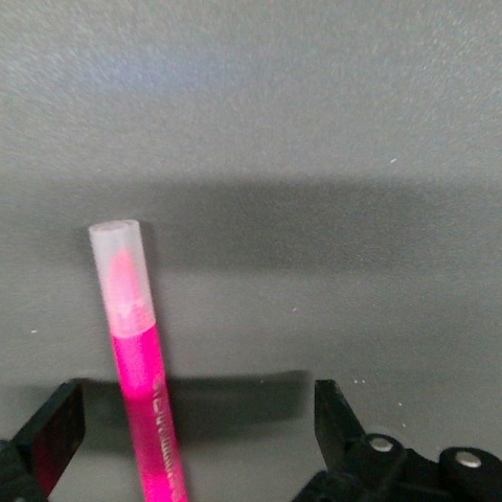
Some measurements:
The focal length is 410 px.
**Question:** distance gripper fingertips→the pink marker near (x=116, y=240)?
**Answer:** 3.2 inches

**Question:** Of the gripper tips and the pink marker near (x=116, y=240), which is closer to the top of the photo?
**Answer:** the pink marker near (x=116, y=240)

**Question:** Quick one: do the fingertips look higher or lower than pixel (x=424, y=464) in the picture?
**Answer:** higher

